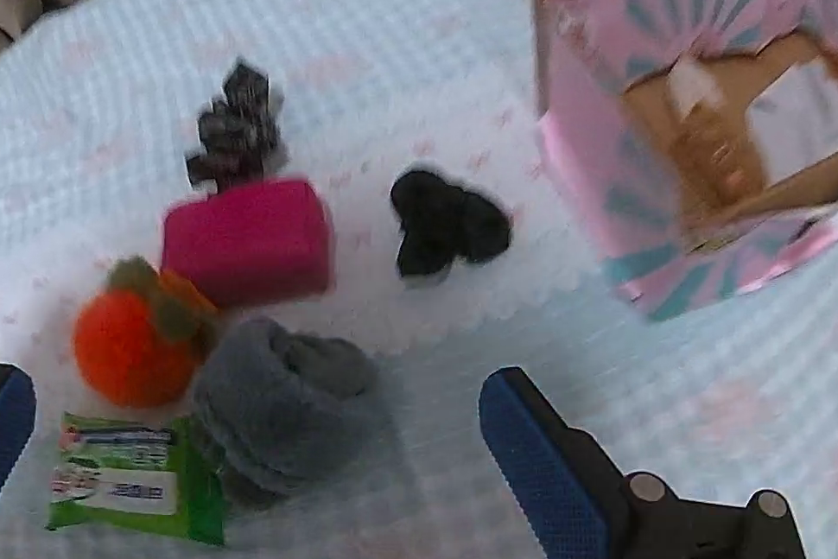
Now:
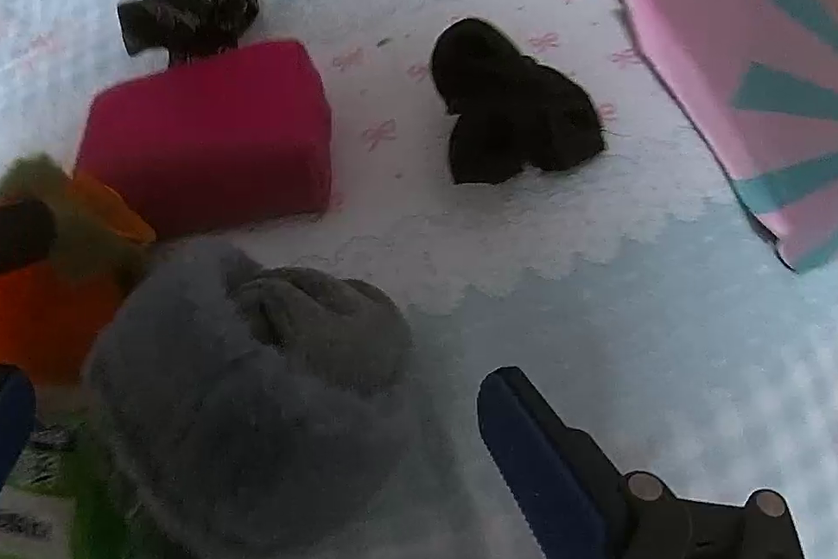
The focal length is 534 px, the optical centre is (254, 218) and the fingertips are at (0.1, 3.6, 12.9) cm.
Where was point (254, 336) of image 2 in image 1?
[285, 369]
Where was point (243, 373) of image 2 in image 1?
[280, 389]
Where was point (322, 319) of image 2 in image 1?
[319, 360]
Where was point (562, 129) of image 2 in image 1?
[477, 235]
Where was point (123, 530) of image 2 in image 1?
[207, 488]
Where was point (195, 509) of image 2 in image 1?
[258, 457]
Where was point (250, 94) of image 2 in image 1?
[273, 215]
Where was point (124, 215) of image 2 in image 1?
[196, 297]
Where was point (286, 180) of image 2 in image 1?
[298, 273]
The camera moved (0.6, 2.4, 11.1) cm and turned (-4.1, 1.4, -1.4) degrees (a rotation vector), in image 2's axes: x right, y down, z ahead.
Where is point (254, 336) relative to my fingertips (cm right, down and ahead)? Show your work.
Match in image 1: (285, 369)
Lens distortion: small
With the camera's turn undone = (285, 369) rotated by (4.1, -1.4, 1.4) degrees = (268, 329)
Parallax in x = 268 − 254 = 14 px
Pixels from centre = 268 − 254 = 14 px
Depth = (focal length × move right − pixels from centre × move ahead) / parallax = (534 × 0.6 − 14 × 11.1) / 14 = (320.4 − 155.4) / 14 = 165 / 14 = 11.8 cm
Right of the camera = (x − centre x) × depth / focal length = (254 − 254) × 11.8 / 534 = 0.0 cm
Down from the camera = (y − centre y) × depth / focal length = (336 − 218) × 11.8 / 534 = 2.6 cm
Offset = (right, down, depth) − fingertips = (0.0, 2.6, 11.8) − (0.1, 3.6, 12.9) = (-0.1, -1.0, -1.1) cm
Would closing now pinch that exact spot? maybe
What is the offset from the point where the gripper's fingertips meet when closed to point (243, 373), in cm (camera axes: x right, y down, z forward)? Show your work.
Match in image 1: (280, 389)
Lens distortion: too large to triangulate
Depth ≈ 11.1 cm
Right of the camera = (x − centre x) × depth / focal length = (243 − 254) × 11.1 / 534 = -0.2 cm
Down from the camera = (y − centre y) × depth / focal length = (373 − 218) × 11.1 / 534 = 3.2 cm
Offset = (right, down, depth) − fingertips = (-0.2, 3.2, 11.1) − (0.1, 3.6, 12.9) = (-0.3, -0.4, -1.8) cm
Would closing now pinch that exact spot? yes
